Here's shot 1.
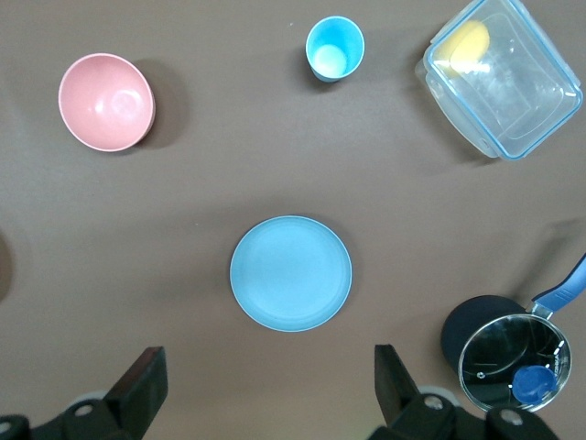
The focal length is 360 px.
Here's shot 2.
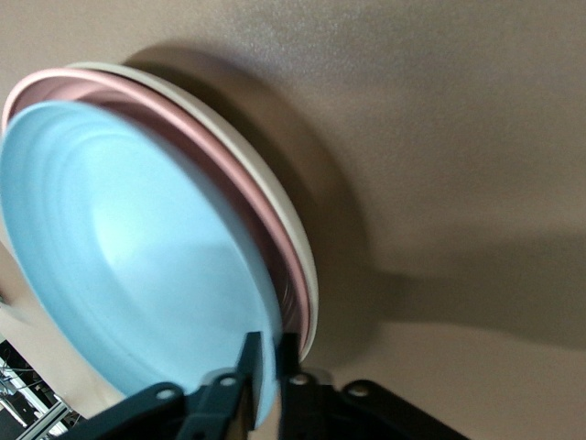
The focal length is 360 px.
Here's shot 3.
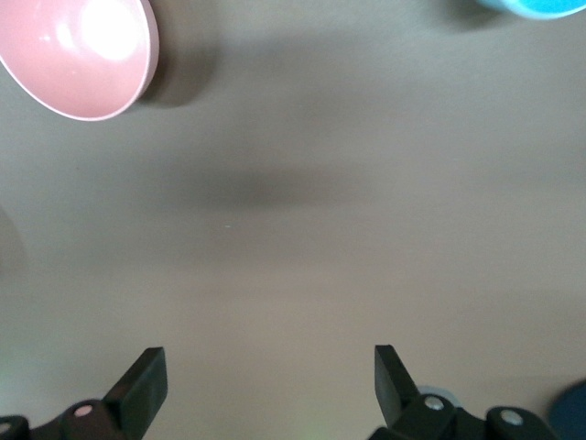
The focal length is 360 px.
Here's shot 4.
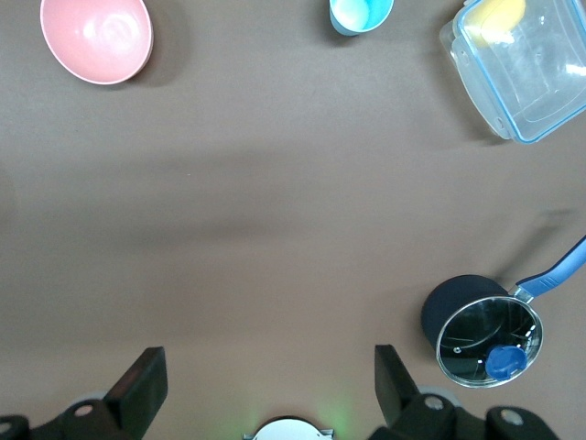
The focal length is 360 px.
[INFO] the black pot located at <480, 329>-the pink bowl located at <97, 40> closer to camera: the pink bowl
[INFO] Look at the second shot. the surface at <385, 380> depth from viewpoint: 0.194 meters
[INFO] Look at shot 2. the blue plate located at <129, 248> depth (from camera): 0.201 meters
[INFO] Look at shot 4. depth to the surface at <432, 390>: 0.681 meters
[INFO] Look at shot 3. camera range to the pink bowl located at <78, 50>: 0.317 meters
